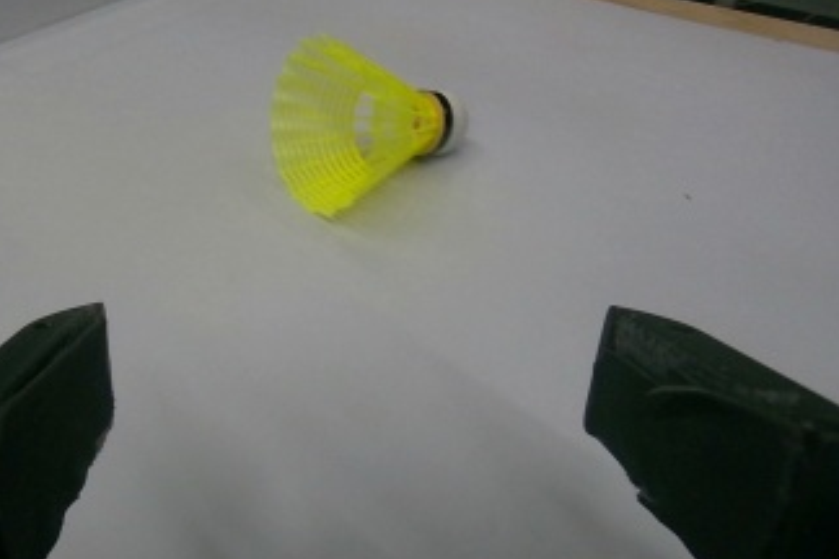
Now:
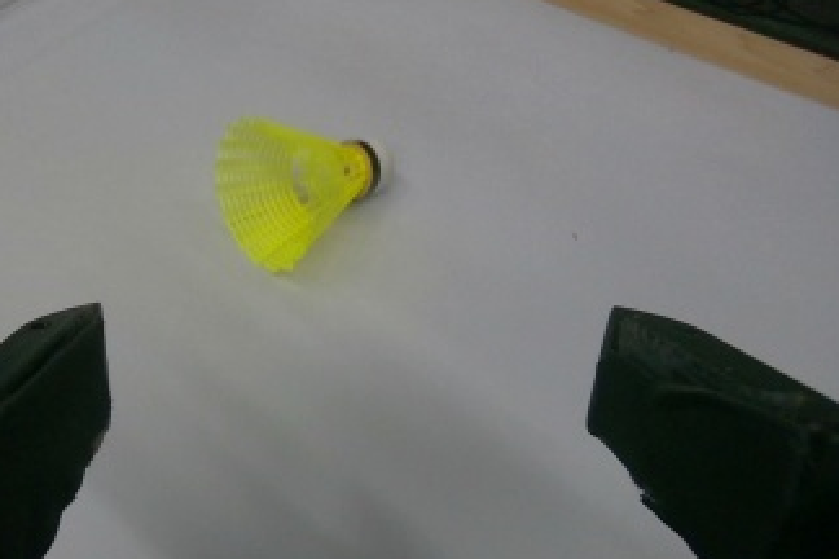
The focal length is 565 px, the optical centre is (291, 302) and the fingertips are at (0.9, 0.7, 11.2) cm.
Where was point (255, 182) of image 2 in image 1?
[314, 133]
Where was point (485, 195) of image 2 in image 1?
[571, 159]
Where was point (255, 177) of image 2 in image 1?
[314, 127]
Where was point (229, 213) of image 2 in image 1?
[283, 162]
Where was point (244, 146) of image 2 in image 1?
[303, 87]
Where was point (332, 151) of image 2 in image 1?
[402, 96]
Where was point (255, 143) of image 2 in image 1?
[315, 85]
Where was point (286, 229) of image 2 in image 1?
[344, 179]
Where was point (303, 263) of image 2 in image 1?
[360, 214]
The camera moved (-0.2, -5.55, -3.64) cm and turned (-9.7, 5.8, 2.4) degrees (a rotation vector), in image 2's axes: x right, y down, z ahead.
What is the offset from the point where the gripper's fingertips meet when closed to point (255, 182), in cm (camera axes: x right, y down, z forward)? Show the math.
Match in image 1: (314, 133)
Lens distortion: small
Without the rotation = (314, 133) rotated by (9.7, -5.8, -2.4) degrees = (247, 22)
Disparity in y = 22 − 182 = -160 px
Pixels from centre = 22 − 302 = -280 px
Depth = (focal length × move down − pixels from centre × move ahead) / disparity = (565 × (-5.55) − (-280) × (-3.64)) / (-160) = (-3135.75 − 1019.2) / (-160) = -4154.95 / (-160) = 26.0 cm
Right of the camera = (x − centre x) × depth / focal length = (255 − 291) × 26.0 / 565 = -1.7 cm
Down from the camera = (y − centre y) × depth / focal length = (182 − 302) × 26.0 / 565 = -5.5 cm
From the fingertips = (right, down, depth) − fingertips = (-1.7, -5.5, 26.0) − (0.9, 0.7, 11.2) = (-2.6, -6.2, 14.8) cm
Between the fingers? no
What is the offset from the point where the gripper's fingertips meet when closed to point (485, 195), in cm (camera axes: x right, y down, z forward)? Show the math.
Match in image 1: (571, 159)
Lens distortion: small
Without the rotation = (571, 159) rotated by (9.7, -5.8, -2.4) degrees = (509, 50)
Disparity in y = 50 − 195 = -145 px
Pixels from centre = 50 − 302 = -252 px
Depth = (focal length × move down − pixels from centre × move ahead) / disparity = (565 × (-5.55) − (-252) × (-3.64)) / (-145) = (-3135.75 − 917.28) / (-145) = -4053.03 / (-145) = 28.0 cm
Right of the camera = (x − centre x) × depth / focal length = (485 − 291) × 28.0 / 565 = 9.6 cm
Down from the camera = (y − centre y) × depth / focal length = (195 − 302) × 28.0 / 565 = -5.3 cm
From the fingertips = (right, down, depth) − fingertips = (9.6, -5.3, 28.0) − (0.9, 0.7, 11.2) = (8.7, -6.0, 16.8) cm
Between the fingers? no
